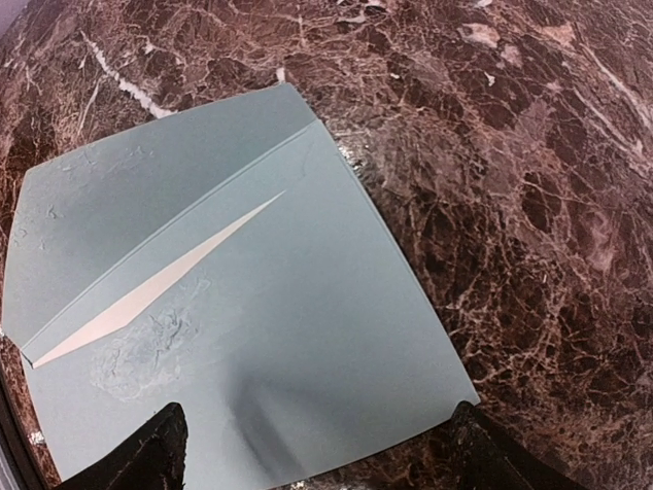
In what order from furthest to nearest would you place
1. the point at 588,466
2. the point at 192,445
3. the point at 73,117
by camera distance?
the point at 73,117, the point at 192,445, the point at 588,466

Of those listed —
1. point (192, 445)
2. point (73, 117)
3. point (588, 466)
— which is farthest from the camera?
point (73, 117)

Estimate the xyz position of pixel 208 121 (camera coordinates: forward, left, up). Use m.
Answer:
(0.133, 0.048, 0.051)

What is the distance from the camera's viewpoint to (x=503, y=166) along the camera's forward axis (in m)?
0.104

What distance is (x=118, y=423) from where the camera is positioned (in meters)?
0.124

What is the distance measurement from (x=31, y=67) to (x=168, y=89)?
213 millimetres

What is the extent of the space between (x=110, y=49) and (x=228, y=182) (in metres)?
0.148

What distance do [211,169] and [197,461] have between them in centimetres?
11.5

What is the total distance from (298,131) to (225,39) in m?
0.071

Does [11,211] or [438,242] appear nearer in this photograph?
[438,242]

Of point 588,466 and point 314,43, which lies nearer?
point 588,466

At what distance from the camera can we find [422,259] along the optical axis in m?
0.107

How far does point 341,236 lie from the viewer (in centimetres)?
11.3

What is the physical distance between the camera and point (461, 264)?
104 millimetres

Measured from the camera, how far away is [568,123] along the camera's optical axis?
10.0 centimetres

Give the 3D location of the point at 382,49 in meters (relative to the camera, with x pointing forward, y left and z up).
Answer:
(0.122, -0.022, 0.076)

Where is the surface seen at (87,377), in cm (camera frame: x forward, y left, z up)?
(13.2, 11.3, -6.3)

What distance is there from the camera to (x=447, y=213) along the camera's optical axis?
0.107m

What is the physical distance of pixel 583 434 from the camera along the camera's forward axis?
8.4 cm

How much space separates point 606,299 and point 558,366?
0.089 feet

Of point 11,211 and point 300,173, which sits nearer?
point 300,173

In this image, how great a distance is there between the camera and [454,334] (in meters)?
0.101

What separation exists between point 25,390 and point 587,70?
33.3 cm
